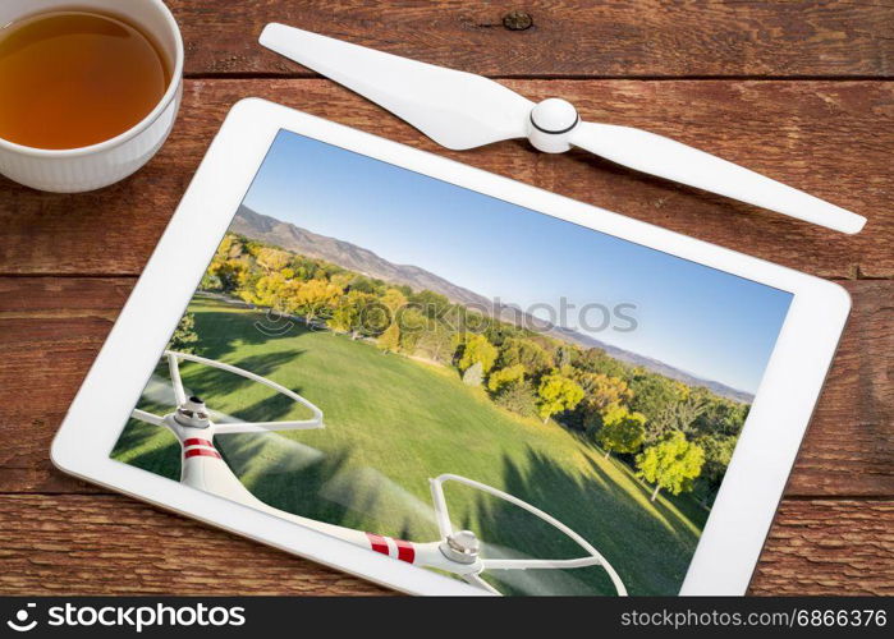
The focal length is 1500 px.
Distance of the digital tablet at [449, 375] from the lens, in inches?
21.2 inches
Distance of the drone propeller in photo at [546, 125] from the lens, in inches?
22.1 inches
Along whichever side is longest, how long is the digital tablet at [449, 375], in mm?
248 millimetres
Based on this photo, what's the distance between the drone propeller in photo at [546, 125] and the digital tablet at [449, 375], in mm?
102 millimetres
